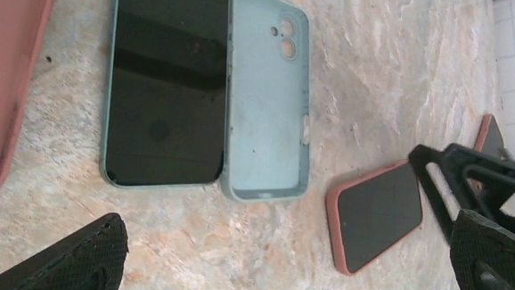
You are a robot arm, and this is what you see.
I need to move sideways to line up with the red-cased phone near (374,214), and the move is 8 centimeters to the right.
For alignment with the phone case near (267,91), the direction of travel is left.
To line the gripper up with the pink case near (27,2), it needs to move 12 centimeters to the left.
The estimated depth of the red-cased phone near (374,214) from the camera is 32 centimeters.
Aligning the fingers with the pink case near (27,2), as seen in the wrist camera, takes a vertical move of 4 centimeters up.
